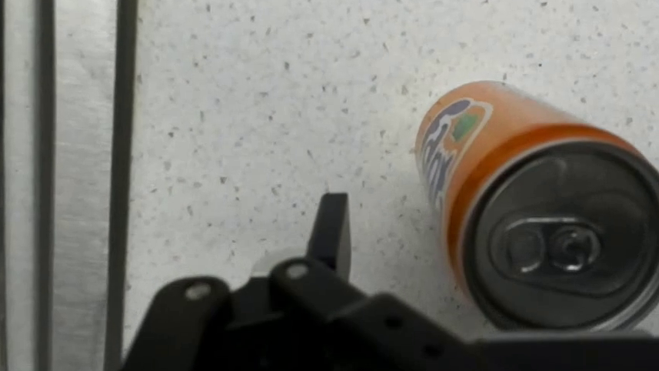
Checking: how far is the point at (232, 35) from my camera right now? 0.238 m
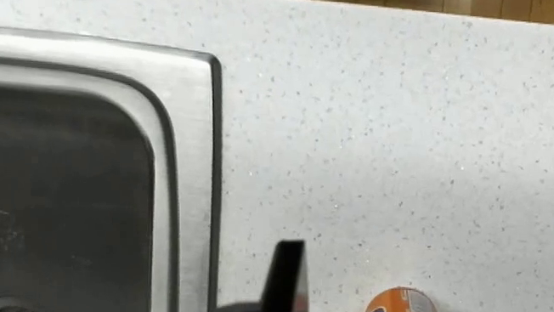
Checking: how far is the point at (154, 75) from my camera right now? 0.468 m
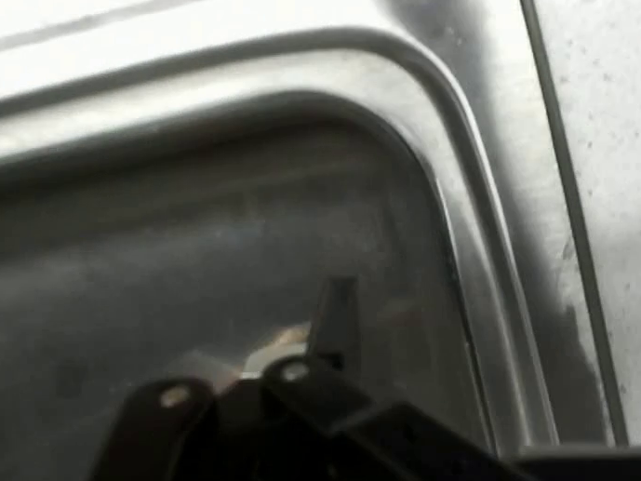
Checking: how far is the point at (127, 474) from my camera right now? 0.096 m
